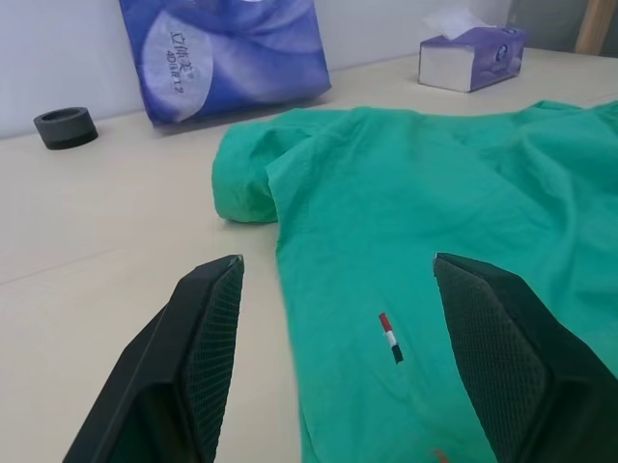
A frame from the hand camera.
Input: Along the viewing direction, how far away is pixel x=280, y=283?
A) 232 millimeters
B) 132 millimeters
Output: A
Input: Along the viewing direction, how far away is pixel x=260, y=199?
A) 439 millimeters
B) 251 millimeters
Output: B
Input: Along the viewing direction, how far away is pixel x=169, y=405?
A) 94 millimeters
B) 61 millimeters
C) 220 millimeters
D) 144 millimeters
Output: B
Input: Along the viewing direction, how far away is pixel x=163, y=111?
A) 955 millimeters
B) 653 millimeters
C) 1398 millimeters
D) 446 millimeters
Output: D
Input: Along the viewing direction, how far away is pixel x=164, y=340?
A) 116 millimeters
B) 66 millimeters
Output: B
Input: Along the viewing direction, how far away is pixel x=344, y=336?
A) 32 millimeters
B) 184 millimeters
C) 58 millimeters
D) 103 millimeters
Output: B
